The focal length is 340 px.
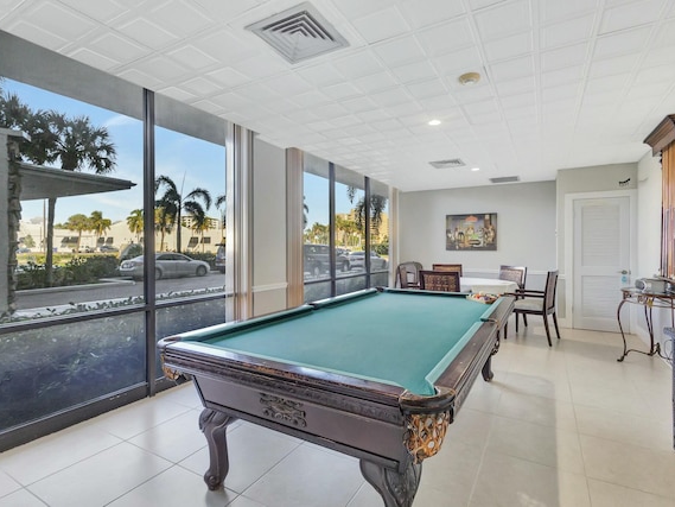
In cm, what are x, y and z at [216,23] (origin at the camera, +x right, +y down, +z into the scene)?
(-71, -135, 203)

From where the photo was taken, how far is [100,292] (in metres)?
2.93

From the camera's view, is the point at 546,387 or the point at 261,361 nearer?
the point at 261,361

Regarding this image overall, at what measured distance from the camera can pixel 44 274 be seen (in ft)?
8.50

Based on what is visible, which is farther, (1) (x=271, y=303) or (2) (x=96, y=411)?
(1) (x=271, y=303)

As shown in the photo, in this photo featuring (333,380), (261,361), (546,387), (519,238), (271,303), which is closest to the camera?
(333,380)

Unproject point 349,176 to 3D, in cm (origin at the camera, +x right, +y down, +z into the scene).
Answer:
(23, -144, 637)

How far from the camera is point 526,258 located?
6.79 metres

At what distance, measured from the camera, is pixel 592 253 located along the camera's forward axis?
5338 mm

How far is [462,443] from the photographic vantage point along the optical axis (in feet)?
7.69

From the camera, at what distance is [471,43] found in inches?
85.1

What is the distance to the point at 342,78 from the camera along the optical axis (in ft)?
8.80

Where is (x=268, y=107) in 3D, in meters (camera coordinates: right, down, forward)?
(-0.65, -1.38, 3.26)

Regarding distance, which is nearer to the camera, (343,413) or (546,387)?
(343,413)

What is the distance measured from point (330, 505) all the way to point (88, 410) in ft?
7.13

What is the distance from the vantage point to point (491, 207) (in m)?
7.08

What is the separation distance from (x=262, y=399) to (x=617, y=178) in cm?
610

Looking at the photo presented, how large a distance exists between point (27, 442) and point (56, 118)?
2.35m

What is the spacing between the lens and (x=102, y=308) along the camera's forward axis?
2937 millimetres

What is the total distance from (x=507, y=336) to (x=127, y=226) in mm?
5084

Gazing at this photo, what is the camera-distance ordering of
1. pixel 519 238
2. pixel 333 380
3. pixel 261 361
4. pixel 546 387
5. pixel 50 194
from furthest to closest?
pixel 519 238 > pixel 546 387 > pixel 50 194 > pixel 261 361 > pixel 333 380

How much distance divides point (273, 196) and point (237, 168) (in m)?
0.64

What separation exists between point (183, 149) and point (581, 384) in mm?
4601
